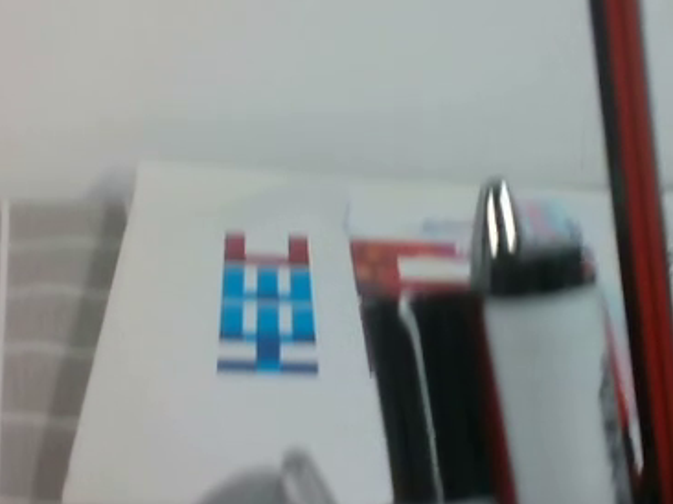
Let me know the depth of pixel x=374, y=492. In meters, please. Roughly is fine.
~0.31 m
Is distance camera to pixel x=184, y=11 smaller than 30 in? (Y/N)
Y
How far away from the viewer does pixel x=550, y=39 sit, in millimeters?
~474 mm
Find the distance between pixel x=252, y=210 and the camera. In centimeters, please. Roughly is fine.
~47 cm
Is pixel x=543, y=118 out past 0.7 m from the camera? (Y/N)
N
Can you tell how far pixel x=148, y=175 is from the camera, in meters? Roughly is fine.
~0.47 m
